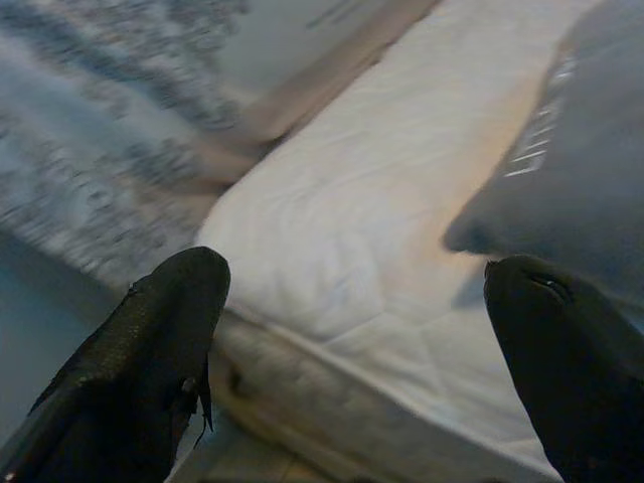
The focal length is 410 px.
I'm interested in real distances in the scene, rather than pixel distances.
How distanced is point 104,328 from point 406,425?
1.249 feet

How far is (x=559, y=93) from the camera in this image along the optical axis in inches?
11.51

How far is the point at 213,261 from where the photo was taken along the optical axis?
0.093 m

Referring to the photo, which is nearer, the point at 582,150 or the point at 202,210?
the point at 582,150

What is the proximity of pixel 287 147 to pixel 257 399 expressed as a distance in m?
0.439

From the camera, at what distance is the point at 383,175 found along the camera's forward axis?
522 mm

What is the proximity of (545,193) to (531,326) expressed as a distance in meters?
0.202

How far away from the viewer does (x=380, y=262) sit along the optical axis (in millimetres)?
418

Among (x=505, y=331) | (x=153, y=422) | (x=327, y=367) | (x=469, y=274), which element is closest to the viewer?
(x=153, y=422)

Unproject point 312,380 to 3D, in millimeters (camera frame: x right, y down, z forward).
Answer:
(-14, 162, 484)

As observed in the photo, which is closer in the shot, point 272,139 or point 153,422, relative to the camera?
point 153,422

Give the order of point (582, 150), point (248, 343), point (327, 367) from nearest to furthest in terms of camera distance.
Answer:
point (582, 150), point (327, 367), point (248, 343)

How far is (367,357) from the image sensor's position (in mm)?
385

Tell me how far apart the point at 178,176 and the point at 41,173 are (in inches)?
6.92

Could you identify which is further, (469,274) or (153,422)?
(469,274)

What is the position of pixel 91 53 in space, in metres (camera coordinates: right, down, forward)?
(-0.296, -0.240, 0.520)

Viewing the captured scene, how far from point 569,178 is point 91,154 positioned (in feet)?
1.725

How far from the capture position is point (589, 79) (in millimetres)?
281

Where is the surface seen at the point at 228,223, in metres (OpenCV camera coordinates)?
(-0.132, -0.026, 0.571)

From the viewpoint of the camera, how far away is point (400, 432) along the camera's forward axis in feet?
1.364

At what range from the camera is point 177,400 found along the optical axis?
0.238 ft

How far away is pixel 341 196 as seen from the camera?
0.520m

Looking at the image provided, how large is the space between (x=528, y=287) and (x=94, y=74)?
597mm
